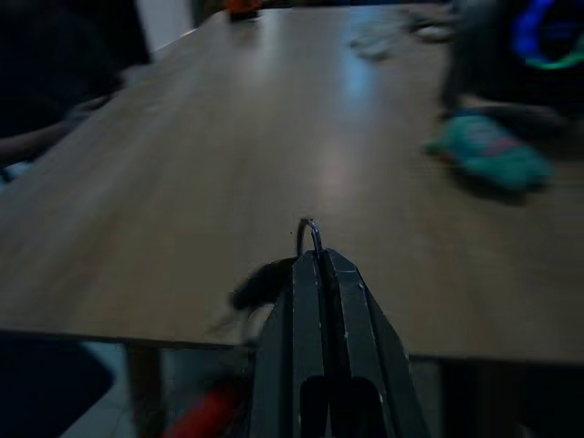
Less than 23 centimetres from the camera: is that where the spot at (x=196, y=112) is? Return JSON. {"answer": false}
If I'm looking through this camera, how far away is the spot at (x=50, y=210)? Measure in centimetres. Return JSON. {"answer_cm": 34.8}
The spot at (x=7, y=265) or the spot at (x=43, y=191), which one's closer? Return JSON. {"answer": "spot at (x=7, y=265)"}
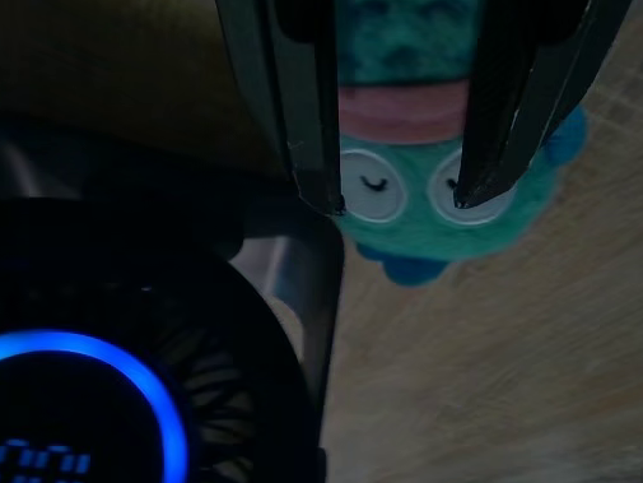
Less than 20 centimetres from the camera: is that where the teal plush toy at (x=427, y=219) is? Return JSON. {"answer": true}
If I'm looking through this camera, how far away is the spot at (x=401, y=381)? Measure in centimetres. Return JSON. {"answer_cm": 32.4}
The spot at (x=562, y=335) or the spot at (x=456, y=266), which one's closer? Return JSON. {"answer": "spot at (x=456, y=266)"}
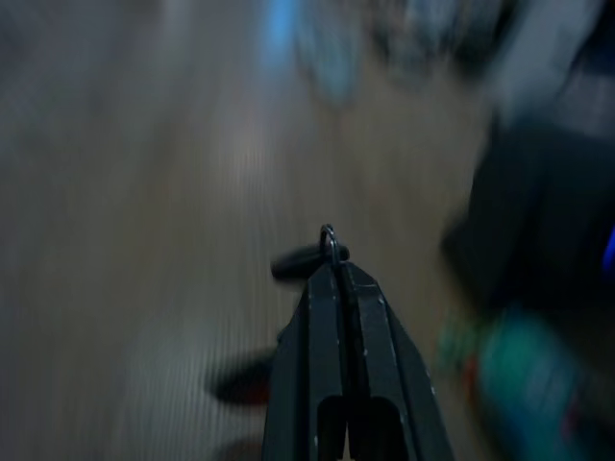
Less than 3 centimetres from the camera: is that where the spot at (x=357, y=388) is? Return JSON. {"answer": false}
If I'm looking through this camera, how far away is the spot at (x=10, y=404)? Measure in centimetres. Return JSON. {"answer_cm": 19.3}
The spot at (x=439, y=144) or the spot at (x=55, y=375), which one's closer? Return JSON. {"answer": "spot at (x=55, y=375)"}
